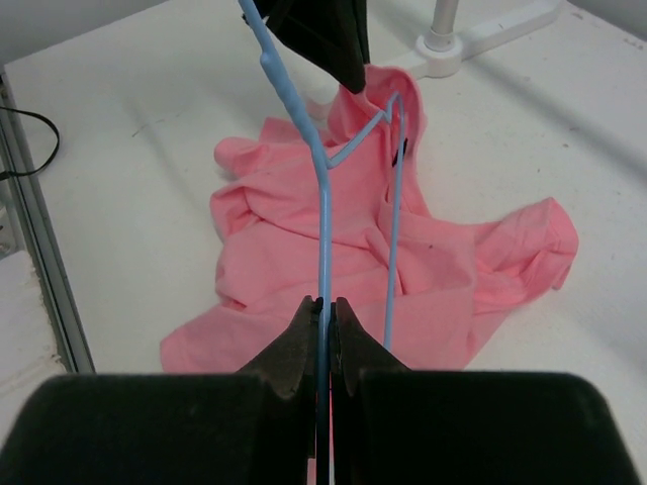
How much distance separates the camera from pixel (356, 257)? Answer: Pixel (356, 257) sits about 0.306 m away.
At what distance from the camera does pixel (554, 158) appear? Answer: Pixel (554, 158) sits about 0.398 m away.
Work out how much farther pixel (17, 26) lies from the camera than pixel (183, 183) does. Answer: Something like 0.200 m.
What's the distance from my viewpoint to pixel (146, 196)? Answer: Depth: 0.416 m.
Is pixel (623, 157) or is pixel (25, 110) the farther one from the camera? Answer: The farther one is pixel (25, 110).
